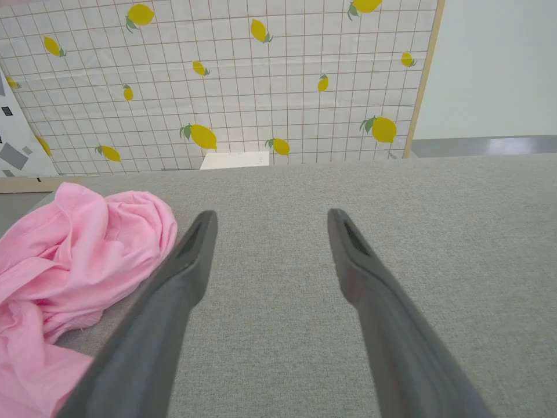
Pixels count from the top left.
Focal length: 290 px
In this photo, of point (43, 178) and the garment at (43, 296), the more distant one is point (43, 178).
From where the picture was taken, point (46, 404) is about 15.5 cm away.
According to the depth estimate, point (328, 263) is 27.4 cm from the camera.
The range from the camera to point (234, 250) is 28.9 cm.
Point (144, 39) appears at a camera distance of 72.3 cm.
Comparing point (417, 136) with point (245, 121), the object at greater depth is point (417, 136).
